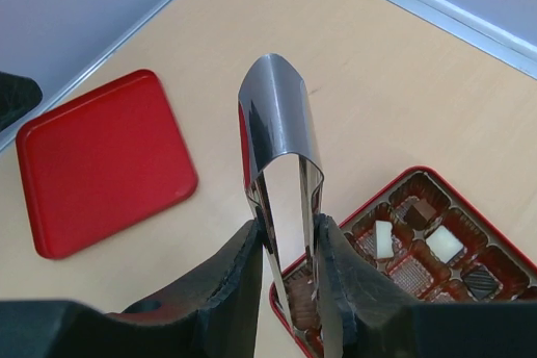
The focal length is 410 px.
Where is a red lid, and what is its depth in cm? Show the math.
Position in the image: (106, 161)
Edge pixels: (26, 199), (177, 127)
Size in the image = sqrt((177 - 26)^2 + (199 - 127)^2) = 167 px
Real size ≈ 18.8 cm
Distance from the camera = focal length * real size / size in the image = 410 * 18.8 / 167 = 46.2 cm
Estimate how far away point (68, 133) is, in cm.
49.0
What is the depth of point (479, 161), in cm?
41.8
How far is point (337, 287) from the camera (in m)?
0.09
